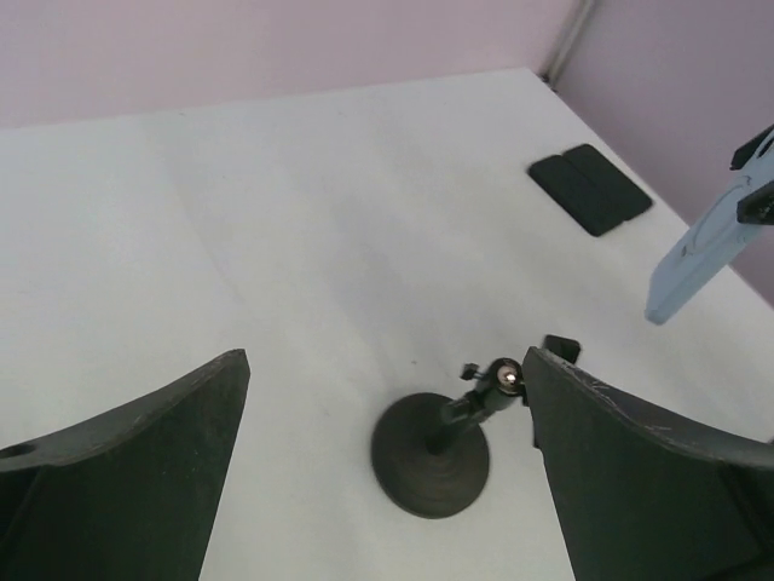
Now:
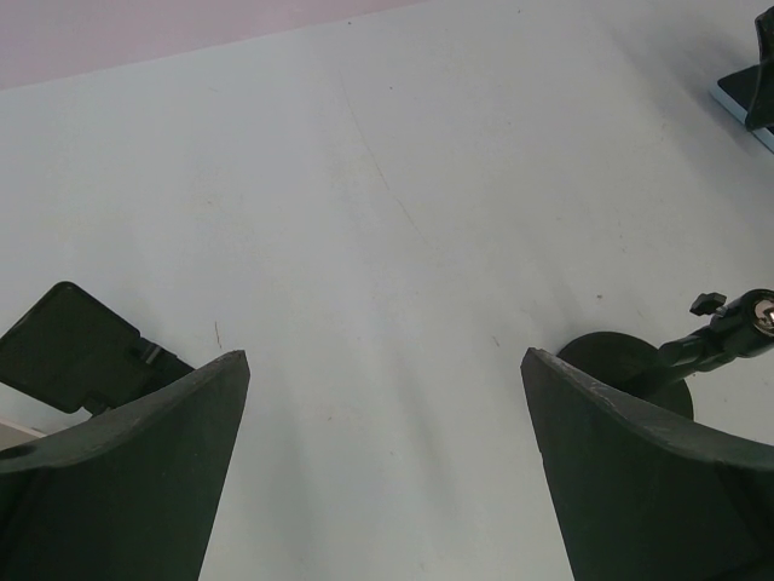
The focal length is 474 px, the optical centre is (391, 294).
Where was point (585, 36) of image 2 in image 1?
[396, 139]
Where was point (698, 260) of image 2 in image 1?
[489, 326]
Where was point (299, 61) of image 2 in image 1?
[130, 147]
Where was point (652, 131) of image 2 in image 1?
[451, 220]
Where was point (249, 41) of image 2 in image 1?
[74, 124]
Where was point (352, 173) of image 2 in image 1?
[185, 258]
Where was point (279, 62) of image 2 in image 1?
[108, 147]
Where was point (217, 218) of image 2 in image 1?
[32, 307]
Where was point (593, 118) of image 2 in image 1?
[404, 208]
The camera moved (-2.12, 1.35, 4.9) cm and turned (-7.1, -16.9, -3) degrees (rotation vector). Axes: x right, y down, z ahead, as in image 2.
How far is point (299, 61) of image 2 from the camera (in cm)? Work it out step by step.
Match in image 1: (130, 147)
Lens distortion: small
Without the rotation = (130, 147) rotated by (7.1, 16.9, 3) degrees = (292, 90)
Disparity in y = 90 - 61 = 29 px
Pixels from centre = 90 - 294 = -204 px
Depth = (focal length * move down - pixels from centre * move ahead) / disparity = (474 * 1.35 - (-204) * 4.9) / 29 = (639.9 - (-999.6)) / 29 = 1639.5 / 29 = 56.5 cm
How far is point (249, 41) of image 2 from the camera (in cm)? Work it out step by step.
Match in image 1: (74, 124)
Lens distortion: small
Without the rotation = (74, 124) rotated by (7.1, 16.9, 3) degrees = (246, 71)
Disparity in y = 71 - 41 = 30 px
Pixels from centre = 71 - 294 = -223 px
Depth = (focal length * move down - pixels from centre * move ahead) / disparity = (474 * 1.35 - (-223) * 4.9) / 30 = (639.9 - (-1092.7)) / 30 = 1732.6 / 30 = 57.8 cm
